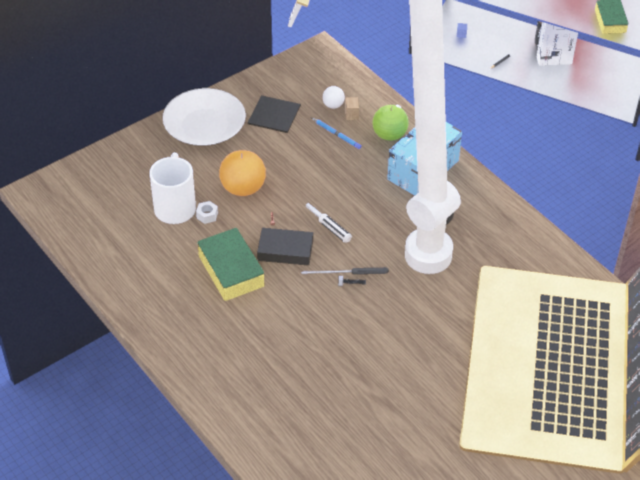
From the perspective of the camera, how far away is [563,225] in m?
3.32

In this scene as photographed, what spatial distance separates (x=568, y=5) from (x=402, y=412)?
5.962ft

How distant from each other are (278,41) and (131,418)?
1315 millimetres

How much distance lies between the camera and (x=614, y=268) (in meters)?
3.23

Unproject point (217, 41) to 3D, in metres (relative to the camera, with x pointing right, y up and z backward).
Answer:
(-0.208, 0.404, -2.712)

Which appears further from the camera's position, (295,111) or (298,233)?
(295,111)

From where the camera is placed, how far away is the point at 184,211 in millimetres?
2239

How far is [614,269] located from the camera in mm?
3131

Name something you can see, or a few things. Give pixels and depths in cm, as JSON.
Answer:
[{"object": "ball", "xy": [333, 97], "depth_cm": 241.6}, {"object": "screwdriver", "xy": [331, 224], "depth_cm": 223.1}]

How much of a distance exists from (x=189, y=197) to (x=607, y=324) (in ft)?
2.34

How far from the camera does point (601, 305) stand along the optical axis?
2124 mm

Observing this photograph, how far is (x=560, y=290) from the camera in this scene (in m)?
2.15

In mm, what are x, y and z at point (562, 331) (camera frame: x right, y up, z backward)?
(380, -143, -2089)

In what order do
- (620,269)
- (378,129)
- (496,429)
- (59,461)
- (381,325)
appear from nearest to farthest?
(496,429), (381,325), (378,129), (59,461), (620,269)

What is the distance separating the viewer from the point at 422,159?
2.02 m

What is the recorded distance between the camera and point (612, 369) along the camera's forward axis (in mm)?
2042

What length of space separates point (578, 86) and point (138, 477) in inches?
65.07

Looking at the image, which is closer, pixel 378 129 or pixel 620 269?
pixel 378 129
